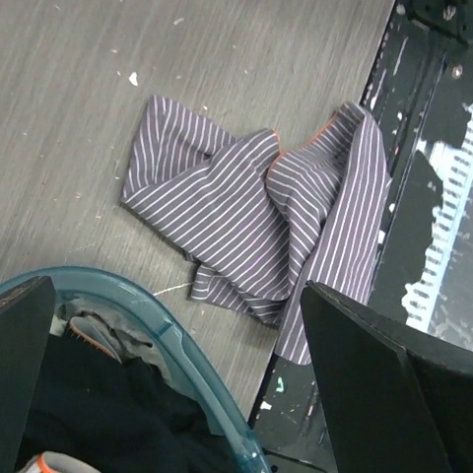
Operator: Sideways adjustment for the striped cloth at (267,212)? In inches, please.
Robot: 2.7 in to the right
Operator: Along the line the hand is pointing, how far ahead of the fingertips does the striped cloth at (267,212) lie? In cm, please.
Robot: roughly 14.9 cm
